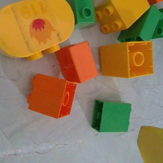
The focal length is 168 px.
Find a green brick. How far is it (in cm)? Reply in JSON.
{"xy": [111, 116], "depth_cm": 17.3}
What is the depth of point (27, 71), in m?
0.152
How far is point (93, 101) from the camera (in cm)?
18.2
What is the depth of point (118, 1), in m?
0.150
